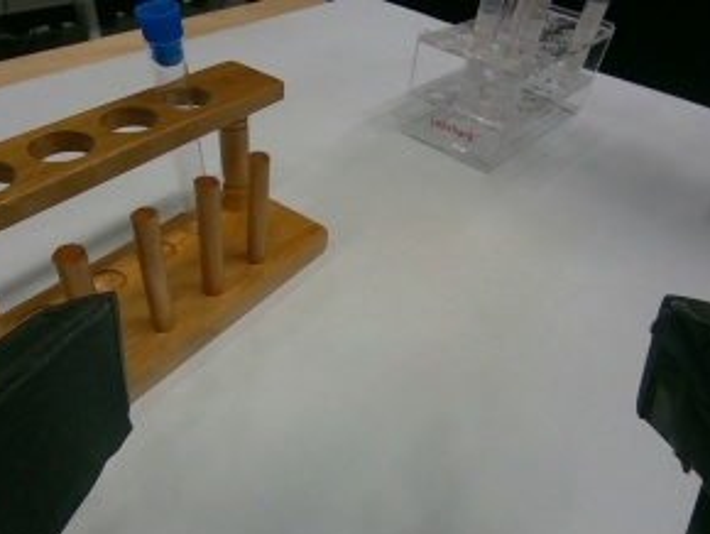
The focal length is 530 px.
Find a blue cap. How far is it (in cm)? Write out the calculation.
Location: (170, 33)
Opposite edges: (143, 35), (182, 30)
Apparent span = sqrt((182 - 143)^2 + (35 - 30)^2) = 39 px
Physical span ≈ 1.4 cm
Distance from the camera = focal length * physical span / apparent span = 530 * 1.4 / 39 = 19.0 cm
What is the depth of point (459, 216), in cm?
33.2
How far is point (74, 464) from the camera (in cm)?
7.4
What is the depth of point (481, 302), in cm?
27.7
